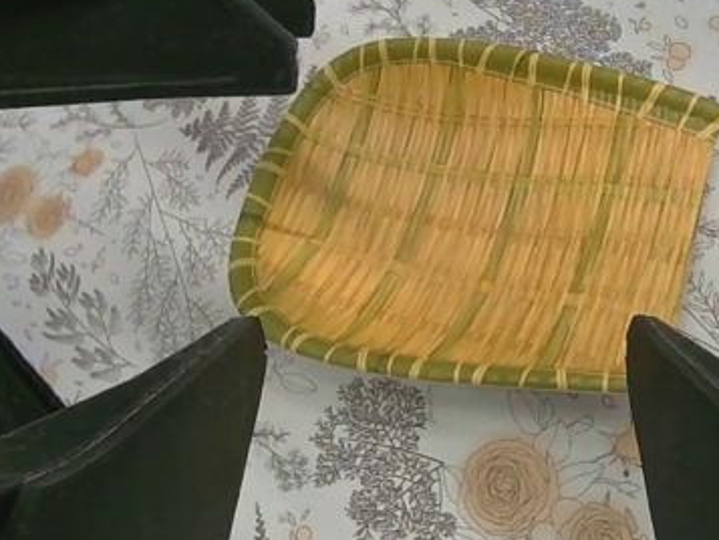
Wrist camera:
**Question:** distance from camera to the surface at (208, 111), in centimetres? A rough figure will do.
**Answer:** 47 centimetres

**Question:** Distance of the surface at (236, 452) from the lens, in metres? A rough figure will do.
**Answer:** 0.14 metres

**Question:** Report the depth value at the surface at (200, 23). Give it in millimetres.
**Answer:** 165 millimetres

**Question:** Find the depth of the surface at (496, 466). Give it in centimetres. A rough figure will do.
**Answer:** 33 centimetres

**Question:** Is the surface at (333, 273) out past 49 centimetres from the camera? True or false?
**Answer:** false

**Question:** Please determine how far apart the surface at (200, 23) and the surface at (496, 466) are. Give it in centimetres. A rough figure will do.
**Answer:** 23 centimetres

